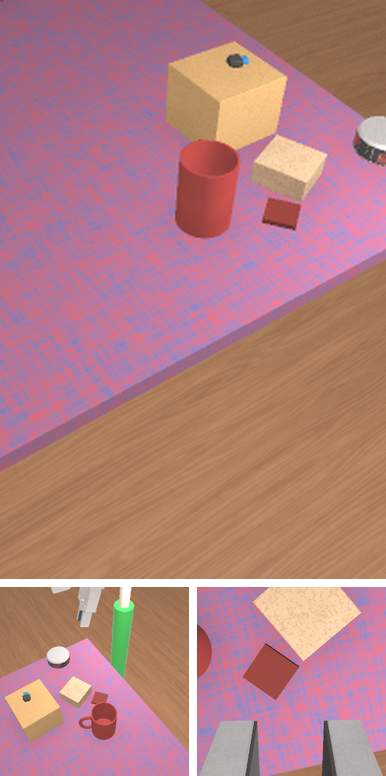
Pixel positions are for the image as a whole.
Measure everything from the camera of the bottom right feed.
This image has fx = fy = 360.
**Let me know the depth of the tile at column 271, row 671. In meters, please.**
around 0.395 meters

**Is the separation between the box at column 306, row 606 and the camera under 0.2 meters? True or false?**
false

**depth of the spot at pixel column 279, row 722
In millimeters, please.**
around 414 millimeters

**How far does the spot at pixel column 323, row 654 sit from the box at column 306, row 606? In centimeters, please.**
around 6.5 centimeters

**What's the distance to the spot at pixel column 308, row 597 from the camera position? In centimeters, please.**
around 34.6 centimeters

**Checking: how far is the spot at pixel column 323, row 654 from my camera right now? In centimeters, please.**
around 39.2 centimeters

